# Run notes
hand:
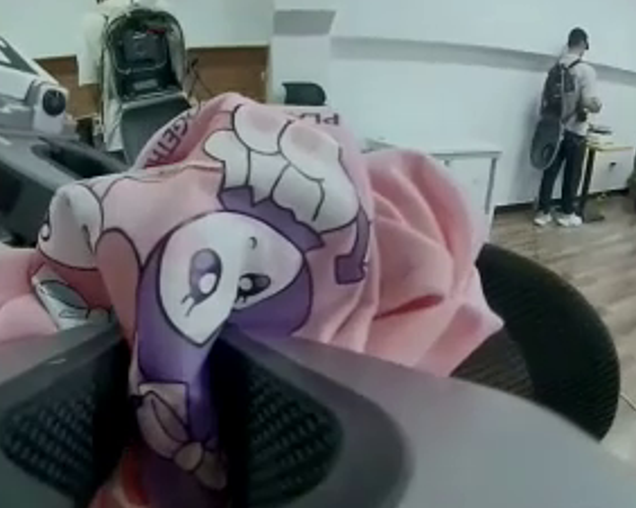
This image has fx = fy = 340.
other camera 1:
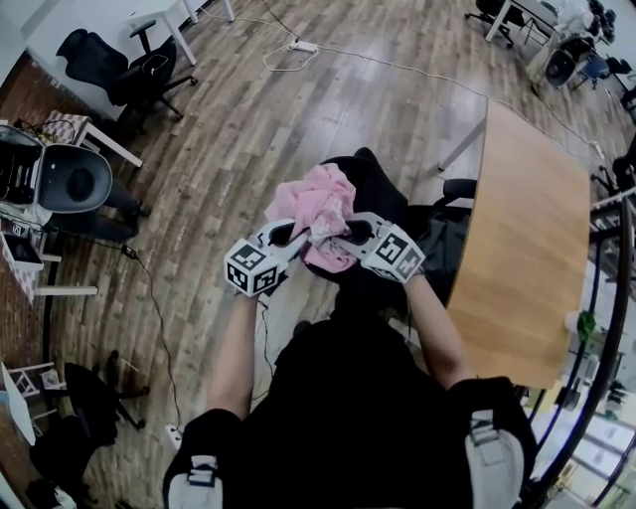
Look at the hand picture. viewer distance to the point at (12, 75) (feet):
0.4
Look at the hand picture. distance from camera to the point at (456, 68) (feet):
8.3
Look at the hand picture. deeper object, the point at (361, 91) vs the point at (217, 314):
point at (361, 91)
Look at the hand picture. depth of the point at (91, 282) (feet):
0.3
